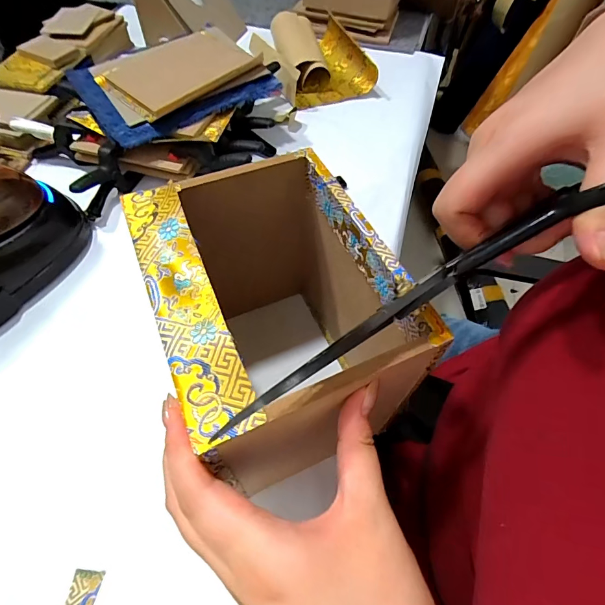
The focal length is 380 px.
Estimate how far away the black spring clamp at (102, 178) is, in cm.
47.9
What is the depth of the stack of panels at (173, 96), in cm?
53.7
